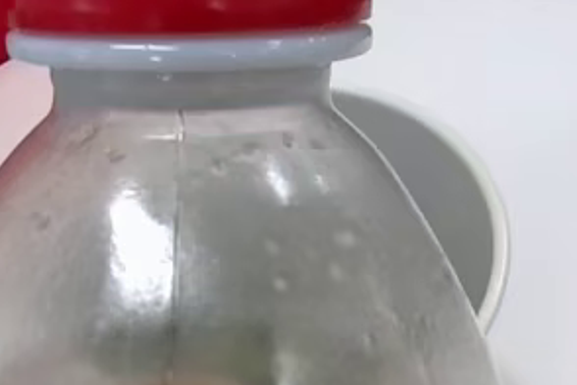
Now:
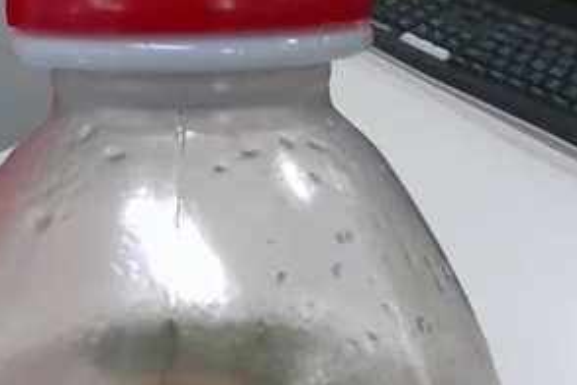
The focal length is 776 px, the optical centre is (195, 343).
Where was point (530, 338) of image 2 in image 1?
[538, 107]
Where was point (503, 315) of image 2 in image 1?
[515, 91]
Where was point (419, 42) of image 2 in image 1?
out of view
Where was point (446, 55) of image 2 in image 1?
out of view
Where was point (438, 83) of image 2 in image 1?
out of view
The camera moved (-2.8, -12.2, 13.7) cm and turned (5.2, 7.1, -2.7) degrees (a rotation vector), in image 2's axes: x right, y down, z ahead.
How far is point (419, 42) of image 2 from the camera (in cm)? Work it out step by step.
In image 1: out of view, so can't triangulate
Estimated depth ≈ 77.4 cm
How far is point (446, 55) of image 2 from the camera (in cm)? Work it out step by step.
In image 1: out of view, so can't triangulate
Estimated depth ≈ 75.2 cm
